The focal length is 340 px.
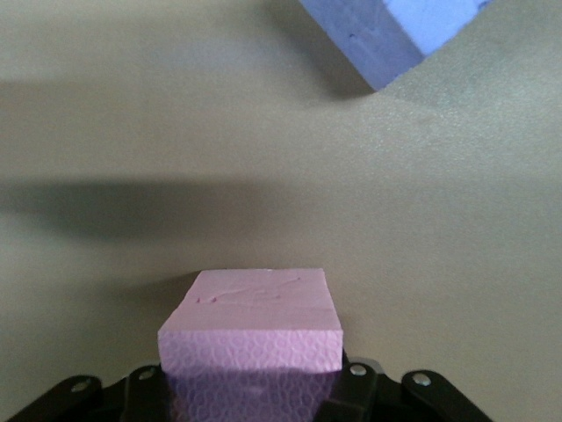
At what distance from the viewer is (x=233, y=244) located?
167mm

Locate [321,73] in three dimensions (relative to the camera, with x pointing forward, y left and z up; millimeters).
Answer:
(153, -18, 63)

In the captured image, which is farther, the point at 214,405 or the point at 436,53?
the point at 436,53

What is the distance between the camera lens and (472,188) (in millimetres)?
159

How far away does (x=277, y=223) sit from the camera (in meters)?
0.16

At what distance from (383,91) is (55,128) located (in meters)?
0.16

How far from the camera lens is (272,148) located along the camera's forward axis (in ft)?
0.52

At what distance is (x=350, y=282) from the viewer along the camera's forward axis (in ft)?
0.55

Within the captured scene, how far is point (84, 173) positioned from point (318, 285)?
124 mm

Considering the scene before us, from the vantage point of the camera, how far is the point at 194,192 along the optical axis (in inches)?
6.44

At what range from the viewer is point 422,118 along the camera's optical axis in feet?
0.51

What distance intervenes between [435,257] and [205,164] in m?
0.12

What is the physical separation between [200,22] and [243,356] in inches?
5.54

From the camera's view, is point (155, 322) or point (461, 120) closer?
point (461, 120)

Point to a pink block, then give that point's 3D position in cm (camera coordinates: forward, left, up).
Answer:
[251,324], at (10.8, 1.0, -3.6)

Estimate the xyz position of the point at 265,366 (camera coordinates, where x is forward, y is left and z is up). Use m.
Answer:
(0.106, 0.005, -0.048)

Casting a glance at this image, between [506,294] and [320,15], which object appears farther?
[506,294]

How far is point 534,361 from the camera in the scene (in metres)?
0.17
